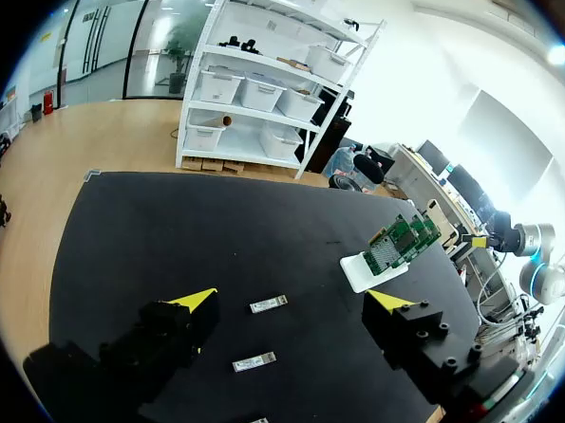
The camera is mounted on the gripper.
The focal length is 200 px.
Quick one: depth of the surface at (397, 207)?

around 2.3 ft

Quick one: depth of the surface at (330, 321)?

around 0.9 ft

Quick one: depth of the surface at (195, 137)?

around 4.4 ft

